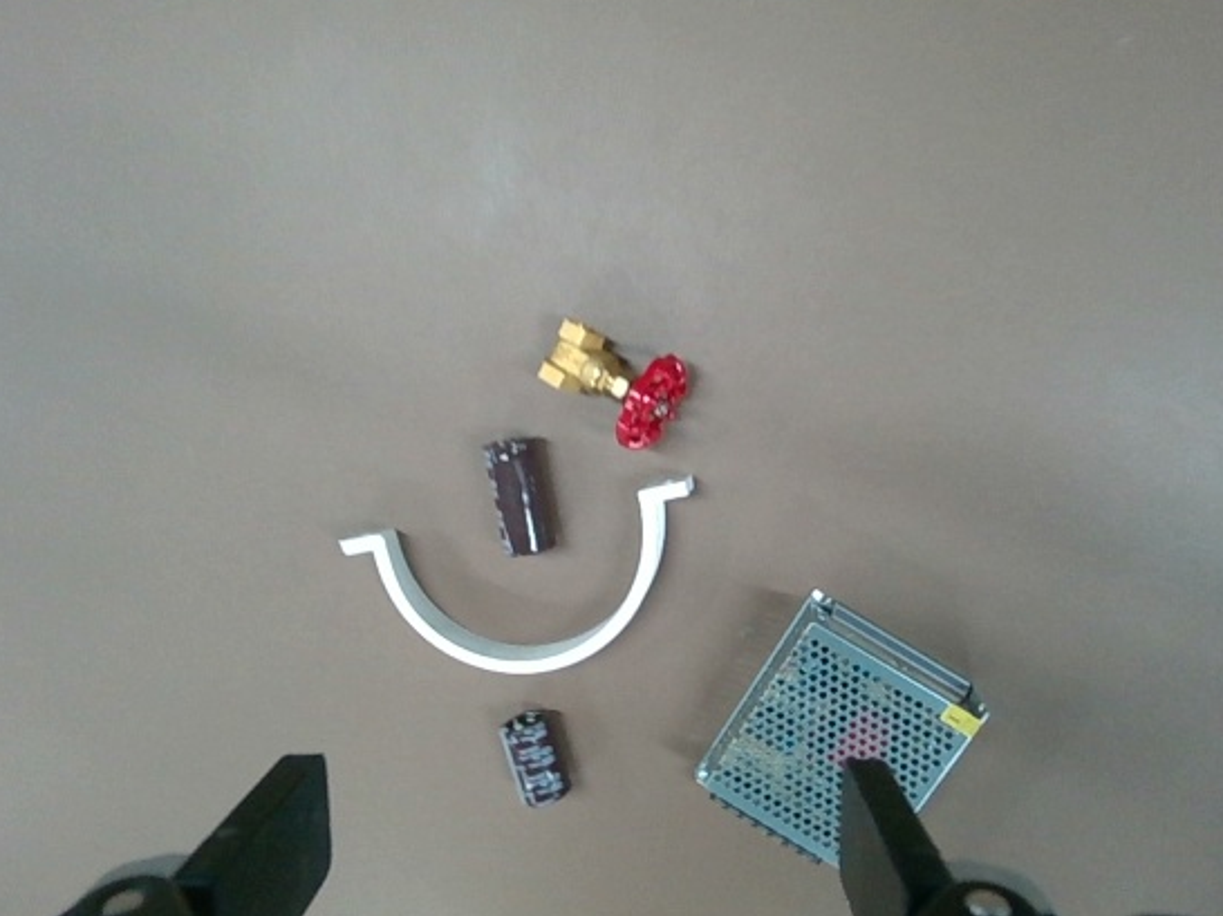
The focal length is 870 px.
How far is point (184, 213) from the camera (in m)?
0.487
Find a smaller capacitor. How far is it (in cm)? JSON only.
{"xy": [536, 755], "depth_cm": 48.5}
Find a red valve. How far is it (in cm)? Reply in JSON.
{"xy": [621, 386], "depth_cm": 44.0}
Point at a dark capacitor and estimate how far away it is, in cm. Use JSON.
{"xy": [520, 496], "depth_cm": 45.9}
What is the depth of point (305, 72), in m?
0.463
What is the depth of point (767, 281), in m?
0.445
